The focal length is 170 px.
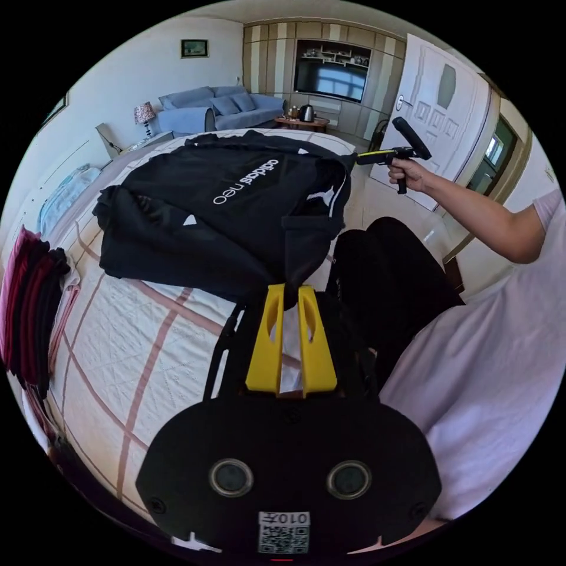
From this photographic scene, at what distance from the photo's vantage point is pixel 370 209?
4.346ft

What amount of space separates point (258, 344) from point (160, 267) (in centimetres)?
21.1

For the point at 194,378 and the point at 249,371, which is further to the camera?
the point at 194,378

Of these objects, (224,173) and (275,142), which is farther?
(275,142)

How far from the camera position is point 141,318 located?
17.0cm

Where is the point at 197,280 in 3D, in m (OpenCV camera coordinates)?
(-0.113, -0.010, 0.195)

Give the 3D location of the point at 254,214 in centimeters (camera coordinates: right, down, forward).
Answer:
(-5.2, -12.5, 26.2)

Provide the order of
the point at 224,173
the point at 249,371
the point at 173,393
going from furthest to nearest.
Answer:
1. the point at 224,173
2. the point at 173,393
3. the point at 249,371

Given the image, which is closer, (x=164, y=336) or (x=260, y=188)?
(x=164, y=336)

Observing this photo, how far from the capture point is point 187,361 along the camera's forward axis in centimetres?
15.9

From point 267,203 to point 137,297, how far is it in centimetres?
26.6

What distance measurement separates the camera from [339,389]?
6.0 cm

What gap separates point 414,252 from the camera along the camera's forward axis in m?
0.317

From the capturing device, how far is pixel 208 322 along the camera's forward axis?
180 mm

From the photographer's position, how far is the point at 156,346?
0.523 ft

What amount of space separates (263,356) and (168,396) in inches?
6.61

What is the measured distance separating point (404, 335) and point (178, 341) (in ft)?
1.116

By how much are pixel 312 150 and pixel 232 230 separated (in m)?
0.385

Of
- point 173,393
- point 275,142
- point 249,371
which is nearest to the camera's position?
point 249,371

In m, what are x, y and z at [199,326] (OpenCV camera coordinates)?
(-0.101, 0.044, 0.177)

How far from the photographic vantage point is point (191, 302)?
0.617 feet

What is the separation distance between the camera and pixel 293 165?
0.350 meters

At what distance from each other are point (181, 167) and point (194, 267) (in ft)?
1.360
